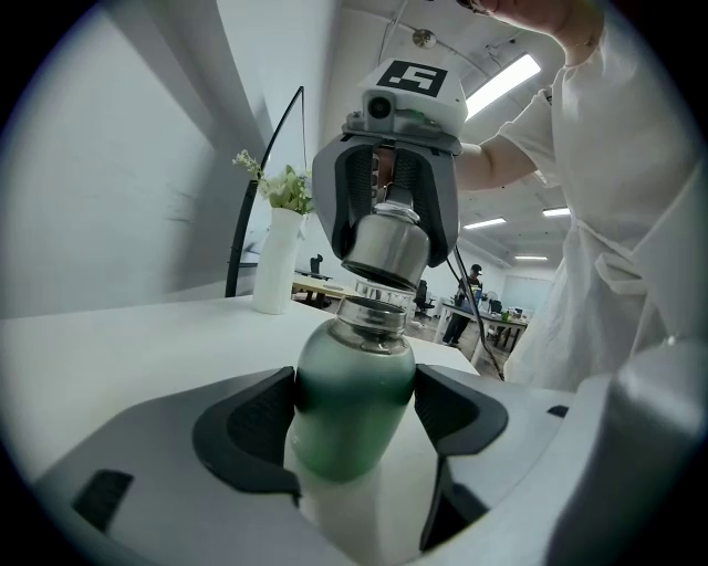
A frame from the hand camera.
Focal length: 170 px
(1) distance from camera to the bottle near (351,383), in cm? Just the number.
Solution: 8.1
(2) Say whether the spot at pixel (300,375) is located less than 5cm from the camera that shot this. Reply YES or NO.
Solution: NO.
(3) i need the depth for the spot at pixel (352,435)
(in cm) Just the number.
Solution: 7.9
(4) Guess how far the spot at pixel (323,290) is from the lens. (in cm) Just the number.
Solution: 129.1
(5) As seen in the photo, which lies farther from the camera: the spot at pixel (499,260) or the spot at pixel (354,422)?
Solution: spot at pixel (499,260)
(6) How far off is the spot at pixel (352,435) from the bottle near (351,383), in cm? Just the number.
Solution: 3.7
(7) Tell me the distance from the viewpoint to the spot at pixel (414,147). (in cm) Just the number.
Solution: 10.9
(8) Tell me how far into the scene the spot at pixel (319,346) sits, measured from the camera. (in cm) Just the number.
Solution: 9.5
